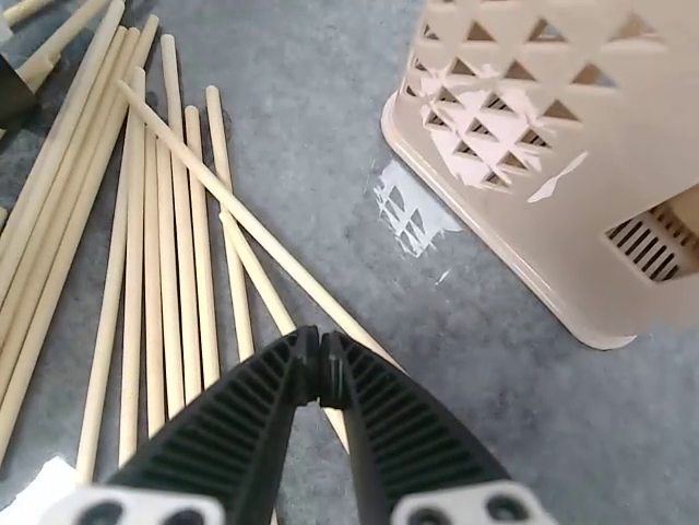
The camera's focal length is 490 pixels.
The distance from the camera to the spot at 202,46 is 22.0 cm.
Along the camera's viewing axis, the spot at 352,506 is 18.1 cm out.
The vector from the spot at 399,256 to the spot at 637,417 has a length of 11.6 cm.
The spot at 397,141 has a depth from the camera of 21.2 cm.
The camera is separated from the spot at 580,57 by 11.6 cm.
The distance from the camera to the spot at 399,256 comes out to 20.6 cm.
